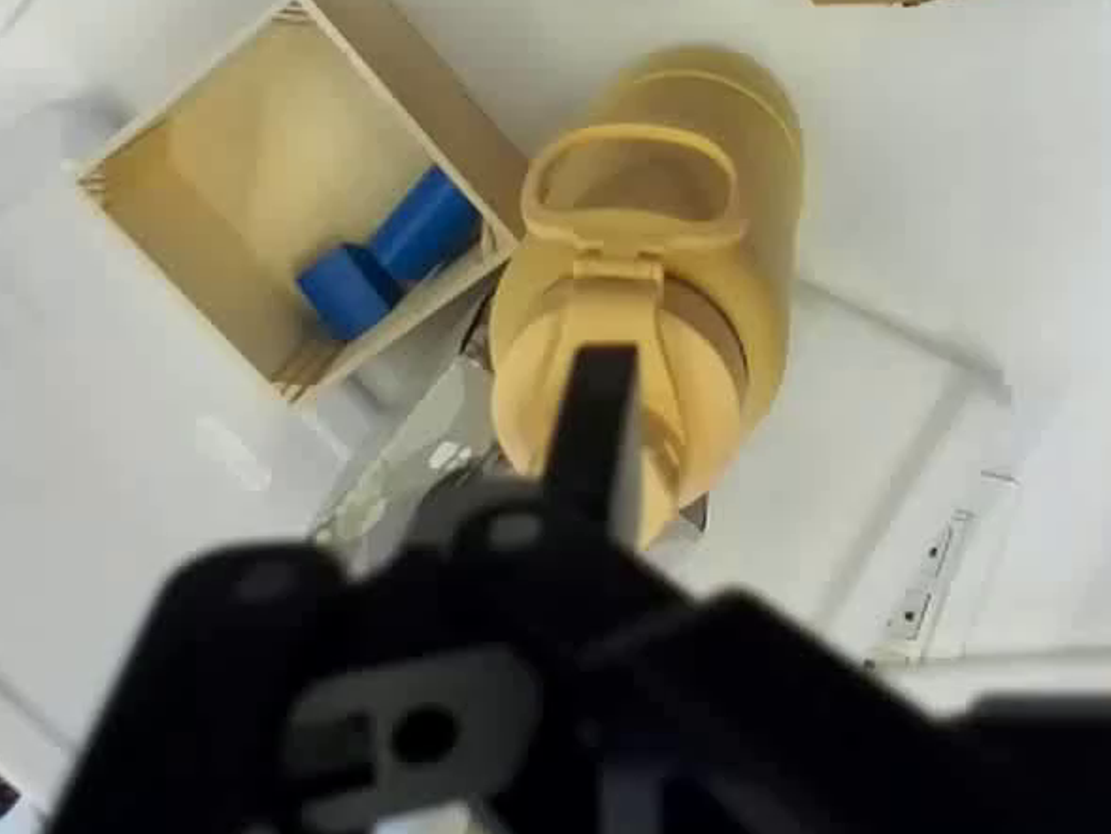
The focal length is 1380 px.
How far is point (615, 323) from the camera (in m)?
0.38
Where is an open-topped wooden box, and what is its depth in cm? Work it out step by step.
Location: (249, 180)
Opposite edges: (193, 304), (456, 77)
Size in pixels = sqrt((456 - 193)^2 + (304 - 77)^2) = 347 px
Real size ≈ 15.3 cm
Depth = focal length * real size / size in pixels = 1380 * 15.3 / 347 = 60.8 cm
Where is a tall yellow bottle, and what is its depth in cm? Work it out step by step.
Location: (659, 193)
Opposite edges: (516, 254), (786, 325)
Size in pixels = sqrt((786 - 516)^2 + (325 - 254)^2) = 279 px
Real size ≈ 8.5 cm
Depth = focal length * real size / size in pixels = 1380 * 8.5 / 279 = 42.0 cm
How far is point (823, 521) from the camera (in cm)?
68.5
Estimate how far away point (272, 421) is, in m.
0.67
